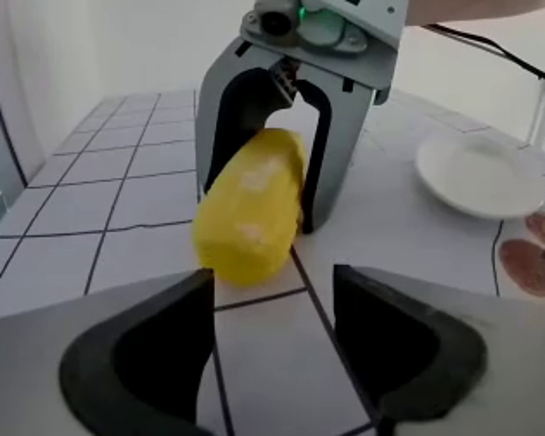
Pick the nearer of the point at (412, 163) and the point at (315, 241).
The point at (315, 241).
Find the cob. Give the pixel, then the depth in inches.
(248, 206), 4.7 inches
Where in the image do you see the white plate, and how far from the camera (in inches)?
(483, 177), 8.1 inches
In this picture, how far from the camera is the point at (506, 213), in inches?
Approximately 6.3 inches.
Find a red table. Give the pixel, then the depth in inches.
I can't find the red table in this picture.
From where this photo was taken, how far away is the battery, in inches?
I can't spot any battery.
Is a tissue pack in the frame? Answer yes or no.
No.
